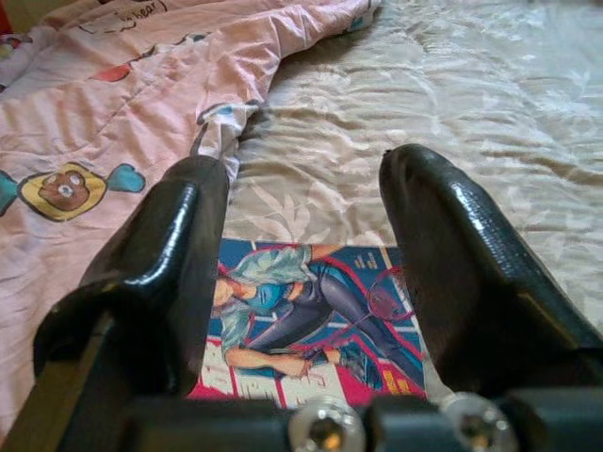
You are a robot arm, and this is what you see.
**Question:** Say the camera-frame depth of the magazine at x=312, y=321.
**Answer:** Around 299 millimeters.

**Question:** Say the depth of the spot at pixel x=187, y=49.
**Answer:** Around 551 millimeters.

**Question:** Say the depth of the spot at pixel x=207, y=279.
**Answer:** Around 75 millimeters.

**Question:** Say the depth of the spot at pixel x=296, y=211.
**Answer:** Around 395 millimeters.

